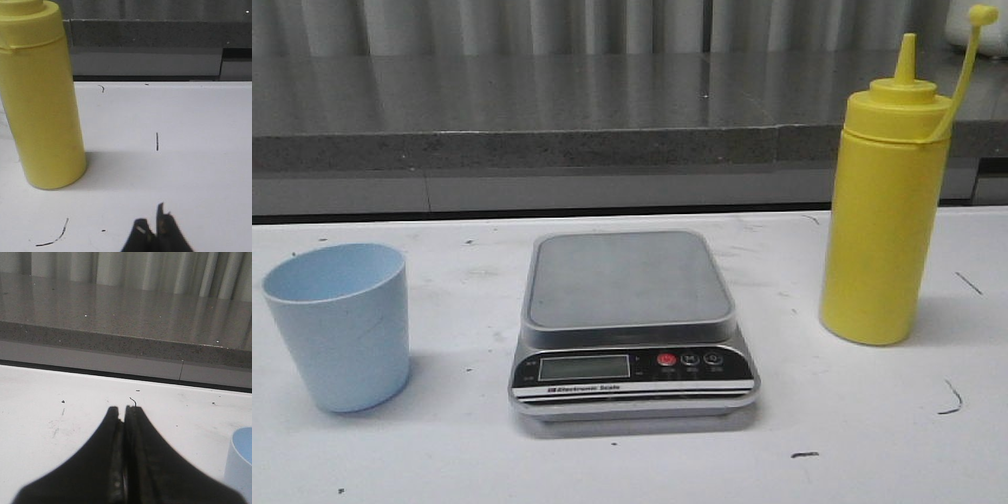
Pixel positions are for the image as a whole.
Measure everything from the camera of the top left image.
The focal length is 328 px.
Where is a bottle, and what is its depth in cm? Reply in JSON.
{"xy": [37, 107], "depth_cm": 27.0}
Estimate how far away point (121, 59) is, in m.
0.511
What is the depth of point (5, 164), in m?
0.361
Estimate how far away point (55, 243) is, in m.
0.277
